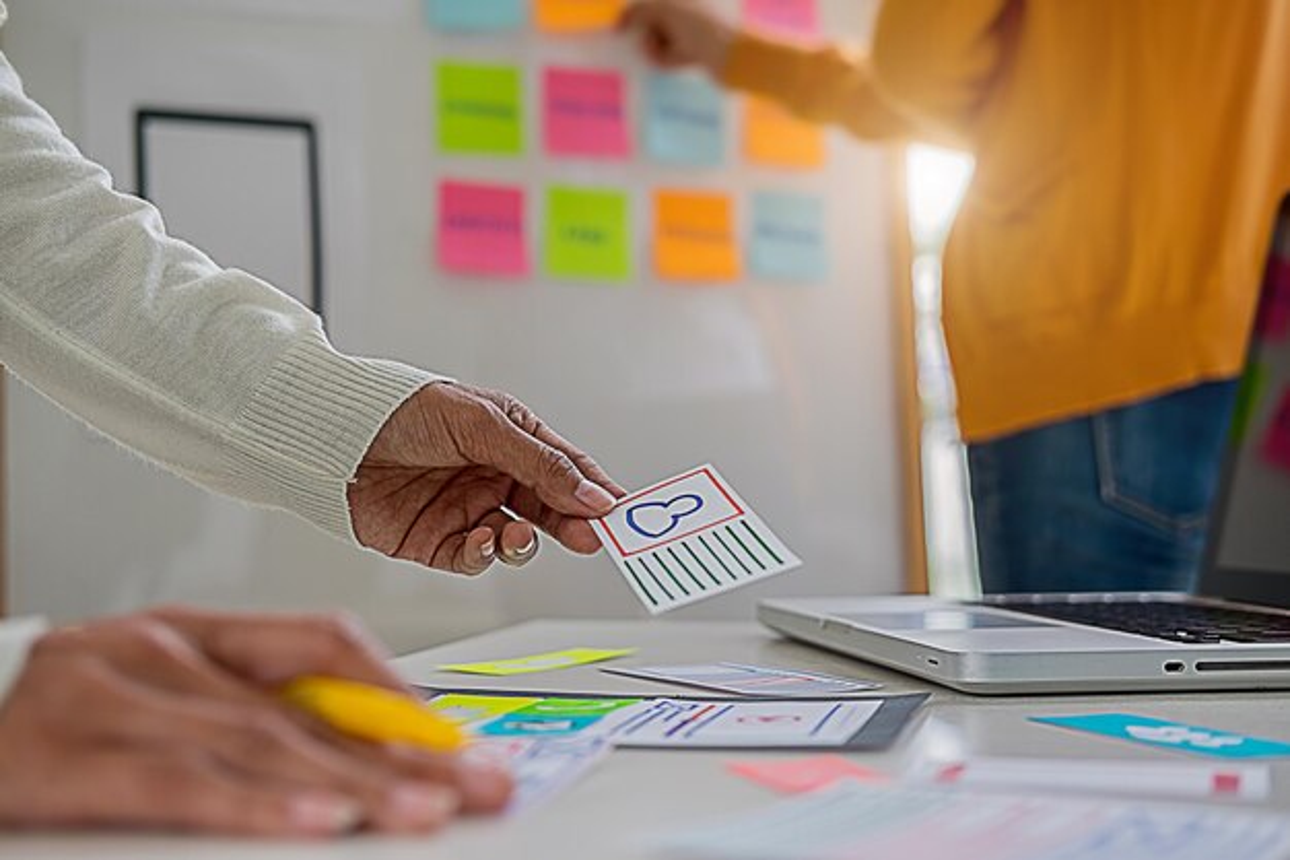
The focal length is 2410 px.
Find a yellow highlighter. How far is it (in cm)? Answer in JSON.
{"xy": [374, 714], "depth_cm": 88.8}
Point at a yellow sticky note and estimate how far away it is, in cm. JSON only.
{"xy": [538, 663], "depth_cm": 137.9}
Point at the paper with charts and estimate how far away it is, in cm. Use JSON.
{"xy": [689, 541], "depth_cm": 123.7}
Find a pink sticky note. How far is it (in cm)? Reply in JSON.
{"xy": [804, 774], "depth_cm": 97.4}
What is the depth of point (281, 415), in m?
1.291
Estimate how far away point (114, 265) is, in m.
1.291
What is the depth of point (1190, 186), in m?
1.807
